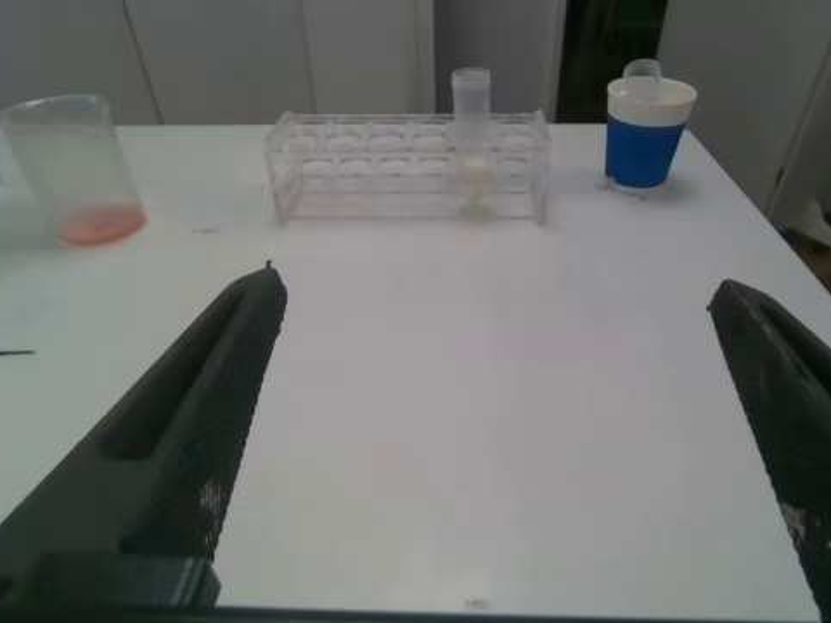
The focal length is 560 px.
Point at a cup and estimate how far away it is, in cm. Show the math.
Pixel: (650, 97)
Edge pixels: (609, 114), (679, 140)
Span in pixels = √((679 - 609)² + (140 - 114)²) = 75 px
Physical span ≈ 6.7 cm
Depth = focal length · physical span / span in pixels = 560 · 6.7 / 75 = 50.0 cm
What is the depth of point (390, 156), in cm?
50.5
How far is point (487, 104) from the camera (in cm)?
46.6
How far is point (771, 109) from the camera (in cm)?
147.1
